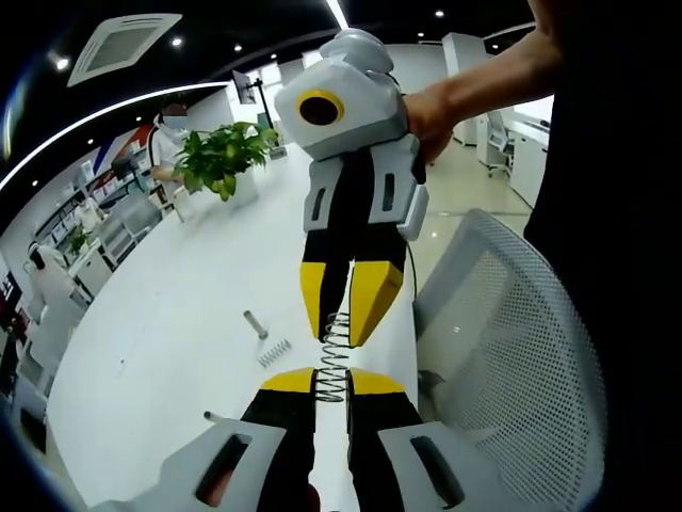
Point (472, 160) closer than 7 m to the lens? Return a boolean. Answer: True
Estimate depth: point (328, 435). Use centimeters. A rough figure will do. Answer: 20 cm.
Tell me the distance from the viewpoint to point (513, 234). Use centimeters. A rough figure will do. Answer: 17 cm.
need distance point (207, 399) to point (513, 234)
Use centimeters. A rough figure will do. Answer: 43 cm.
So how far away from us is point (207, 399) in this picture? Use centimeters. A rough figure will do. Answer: 25 cm.
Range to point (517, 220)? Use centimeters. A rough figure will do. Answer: 165 cm.
